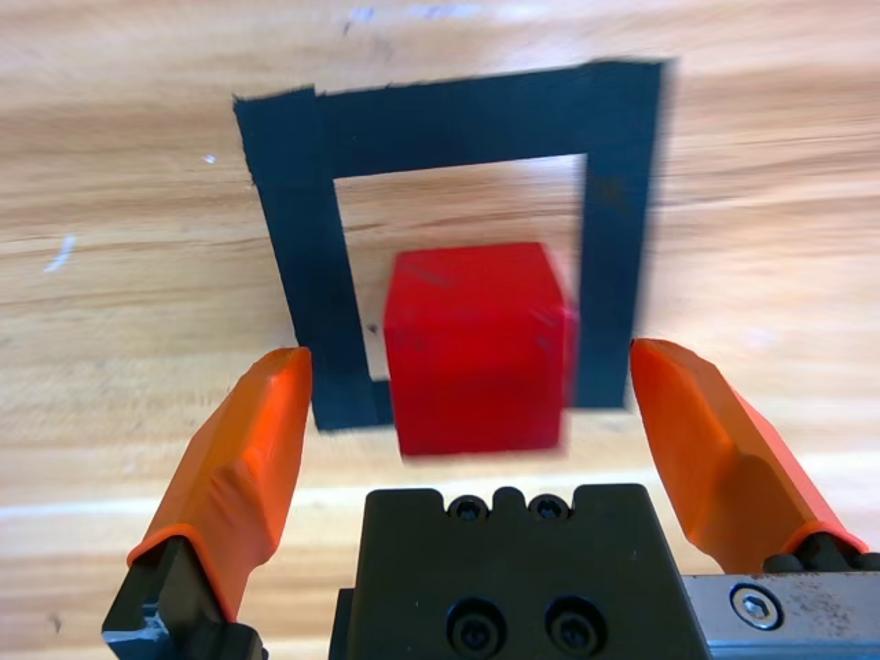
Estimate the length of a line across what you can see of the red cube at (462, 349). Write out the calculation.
Real size ≈ 3.8 cm
Opposite edges: (386, 353), (573, 344)
Size in pixels = sqrt((573 - 386)^2 + (353 - 344)^2) = 187 px
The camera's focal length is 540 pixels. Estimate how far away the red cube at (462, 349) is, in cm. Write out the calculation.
Distance from the camera = focal length * real size / size in pixels = 540 * 3.8 / 187 = 11.0 cm
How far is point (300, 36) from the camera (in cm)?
12.1
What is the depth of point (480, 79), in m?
0.125
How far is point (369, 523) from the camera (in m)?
0.076
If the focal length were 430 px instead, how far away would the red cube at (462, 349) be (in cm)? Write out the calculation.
Distance from the camera = focal length * real size / size in pixels = 430 * 3.8 / 187 = 8.7 cm
